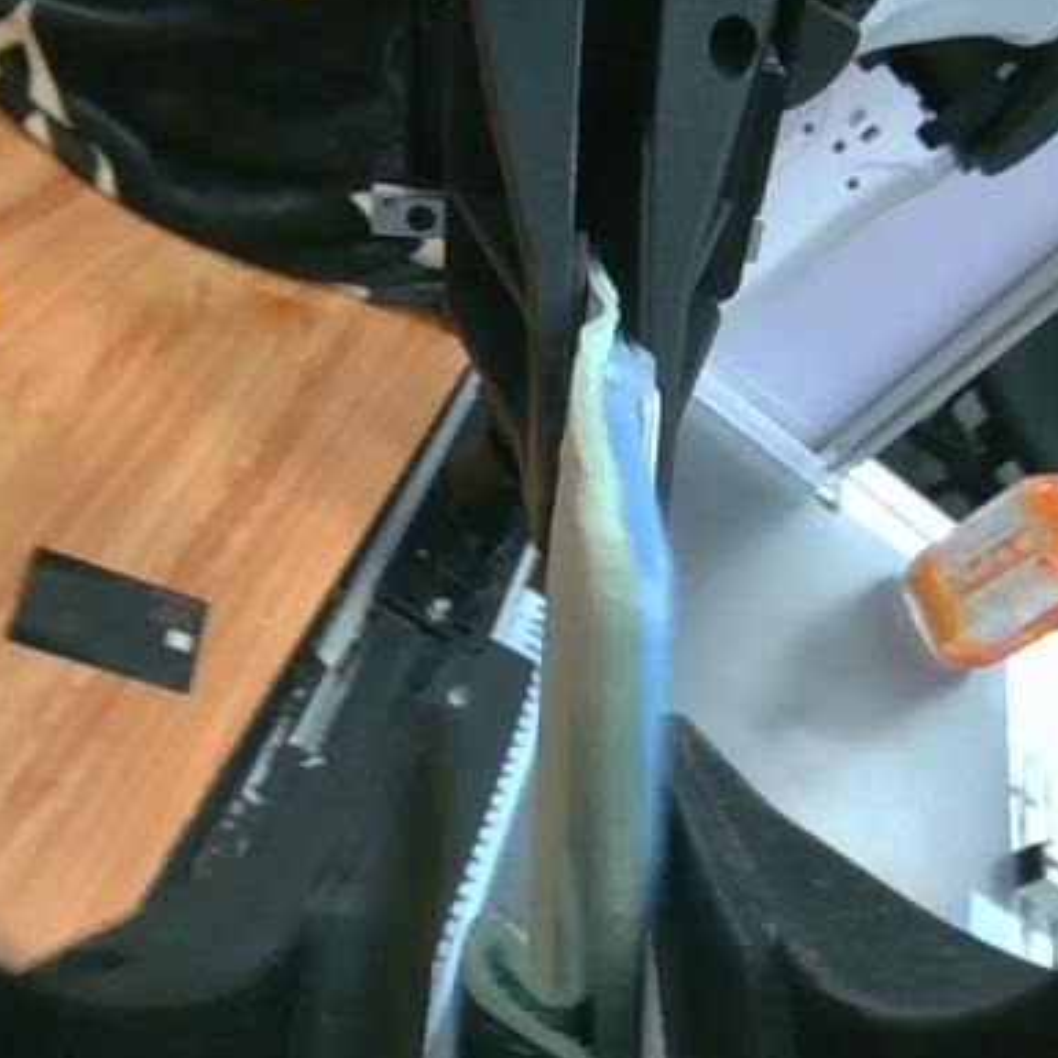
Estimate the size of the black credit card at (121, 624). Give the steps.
Actual size ≈ 8.2 cm
Edge pixels: (22, 593), (198, 648)
Size in pixels = sqrt((198 - 22)^2 + (648 - 593)^2) = 184 px
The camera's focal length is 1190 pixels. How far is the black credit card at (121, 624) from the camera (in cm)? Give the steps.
Distance from the camera = focal length * actual size / size in pixels = 1190 * 8.2 / 184 = 53.0 cm
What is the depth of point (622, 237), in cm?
18.3
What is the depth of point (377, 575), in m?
0.657
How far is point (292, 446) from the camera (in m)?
0.671
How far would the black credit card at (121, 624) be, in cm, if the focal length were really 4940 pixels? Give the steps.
Distance from the camera = focal length * actual size / size in pixels = 4940 * 8.2 / 184 = 220.2 cm
